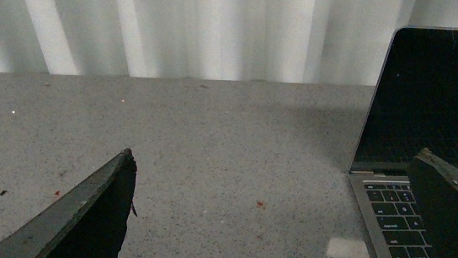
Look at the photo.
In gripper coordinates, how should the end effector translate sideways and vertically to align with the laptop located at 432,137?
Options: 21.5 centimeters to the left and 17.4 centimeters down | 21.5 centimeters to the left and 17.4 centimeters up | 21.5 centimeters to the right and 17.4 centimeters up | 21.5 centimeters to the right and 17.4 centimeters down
21.5 centimeters to the right and 17.4 centimeters down
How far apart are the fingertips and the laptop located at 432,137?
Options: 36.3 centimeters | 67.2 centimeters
36.3 centimeters
